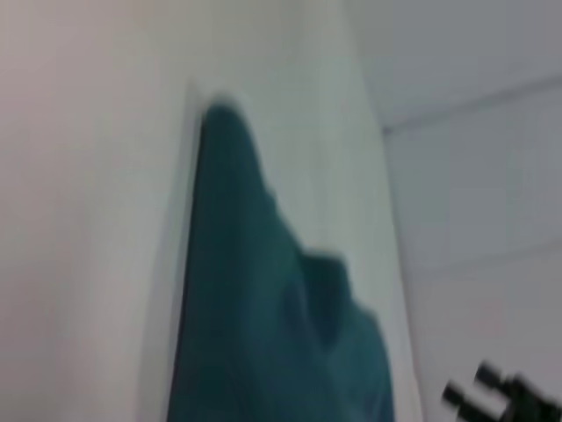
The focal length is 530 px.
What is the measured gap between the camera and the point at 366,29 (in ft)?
3.504

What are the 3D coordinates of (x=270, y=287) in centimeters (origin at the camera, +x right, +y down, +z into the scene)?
(-0.3, 3.6, 26.5)

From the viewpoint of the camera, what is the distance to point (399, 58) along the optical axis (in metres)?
1.121

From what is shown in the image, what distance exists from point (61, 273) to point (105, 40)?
0.108 meters

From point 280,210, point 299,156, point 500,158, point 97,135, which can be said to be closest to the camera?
point 97,135

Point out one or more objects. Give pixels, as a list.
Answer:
- shirt (264, 334)

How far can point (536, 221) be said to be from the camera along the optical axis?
102.9cm

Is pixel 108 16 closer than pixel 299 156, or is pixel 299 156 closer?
pixel 108 16

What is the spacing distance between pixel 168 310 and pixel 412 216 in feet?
3.215

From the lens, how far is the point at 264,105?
42.7 centimetres

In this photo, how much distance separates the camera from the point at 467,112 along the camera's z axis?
4.012 feet

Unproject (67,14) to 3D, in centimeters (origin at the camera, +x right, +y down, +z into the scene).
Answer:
(-7.9, -7.6, 20.5)

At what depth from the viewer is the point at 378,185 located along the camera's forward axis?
1.039m

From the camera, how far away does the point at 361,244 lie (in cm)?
70.7

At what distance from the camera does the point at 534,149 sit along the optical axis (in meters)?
1.110

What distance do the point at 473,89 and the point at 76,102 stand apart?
1132 millimetres

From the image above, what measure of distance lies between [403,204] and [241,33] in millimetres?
824

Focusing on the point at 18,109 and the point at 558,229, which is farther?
the point at 558,229
